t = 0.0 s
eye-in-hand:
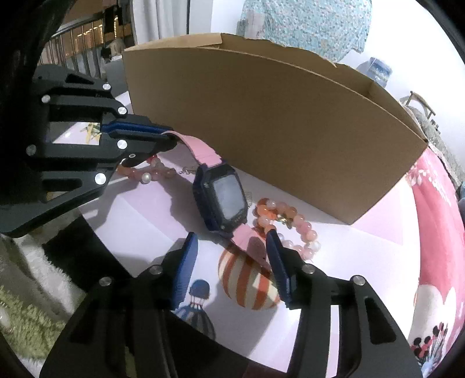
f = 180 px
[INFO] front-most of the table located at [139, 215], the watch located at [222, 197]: The watch.
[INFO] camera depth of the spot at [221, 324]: 10.0 centimetres.
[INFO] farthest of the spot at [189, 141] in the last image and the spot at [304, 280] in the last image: The spot at [189, 141] in the last image.
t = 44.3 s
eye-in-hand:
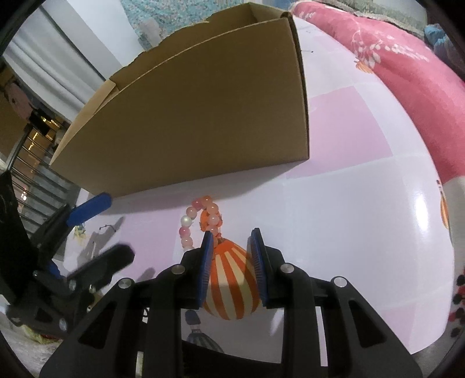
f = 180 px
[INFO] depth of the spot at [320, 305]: 6.5 centimetres.
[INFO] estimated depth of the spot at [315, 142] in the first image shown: 12.2 centimetres.
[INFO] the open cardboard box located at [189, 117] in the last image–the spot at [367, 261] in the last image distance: 14.4 centimetres.
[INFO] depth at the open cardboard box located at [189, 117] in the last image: 9.9 centimetres.
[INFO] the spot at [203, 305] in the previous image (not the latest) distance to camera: 10.8 centimetres.
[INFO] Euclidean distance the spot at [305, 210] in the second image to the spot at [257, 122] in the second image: 6.9 centimetres.
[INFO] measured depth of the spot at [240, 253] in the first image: 13.2 centimetres.
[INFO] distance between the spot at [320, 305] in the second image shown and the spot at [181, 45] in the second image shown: 34.2 centimetres.
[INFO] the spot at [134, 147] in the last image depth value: 12.3 centimetres.
